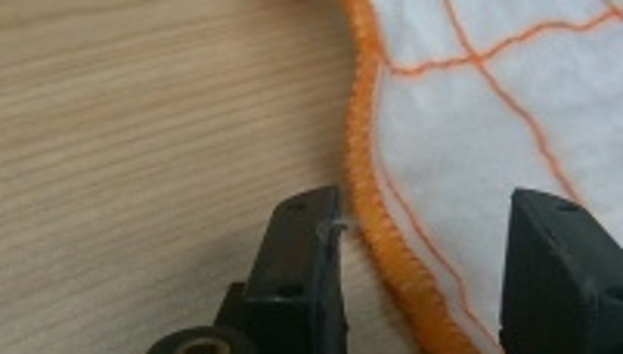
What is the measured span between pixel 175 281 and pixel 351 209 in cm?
3.5

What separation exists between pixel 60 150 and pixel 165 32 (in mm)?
35

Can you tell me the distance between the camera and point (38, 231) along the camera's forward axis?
0.399ft

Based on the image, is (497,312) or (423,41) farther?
(423,41)

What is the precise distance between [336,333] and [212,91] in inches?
2.74

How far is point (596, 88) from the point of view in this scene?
153 mm

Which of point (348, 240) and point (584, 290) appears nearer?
point (584, 290)

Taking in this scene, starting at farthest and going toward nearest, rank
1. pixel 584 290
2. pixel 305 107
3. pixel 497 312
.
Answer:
pixel 305 107
pixel 497 312
pixel 584 290

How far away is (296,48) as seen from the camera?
15.0cm

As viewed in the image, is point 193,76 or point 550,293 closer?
point 550,293

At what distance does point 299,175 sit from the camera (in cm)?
13.2

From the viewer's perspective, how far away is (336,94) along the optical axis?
0.472 ft

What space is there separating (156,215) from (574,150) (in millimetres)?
88

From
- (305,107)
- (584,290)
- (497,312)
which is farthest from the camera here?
(305,107)

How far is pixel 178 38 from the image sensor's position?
0.15 meters

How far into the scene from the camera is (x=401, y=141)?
0.458 ft

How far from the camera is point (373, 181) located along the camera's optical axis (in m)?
0.13

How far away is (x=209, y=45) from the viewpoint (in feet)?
0.48

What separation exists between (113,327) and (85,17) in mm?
70

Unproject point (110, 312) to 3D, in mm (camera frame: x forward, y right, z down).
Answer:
(115, -34, 23)

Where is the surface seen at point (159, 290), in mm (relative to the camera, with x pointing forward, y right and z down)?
(118, -26, 20)

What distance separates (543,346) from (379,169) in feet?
0.20

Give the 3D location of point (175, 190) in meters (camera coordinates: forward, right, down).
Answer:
(0.128, -0.025, 0.003)
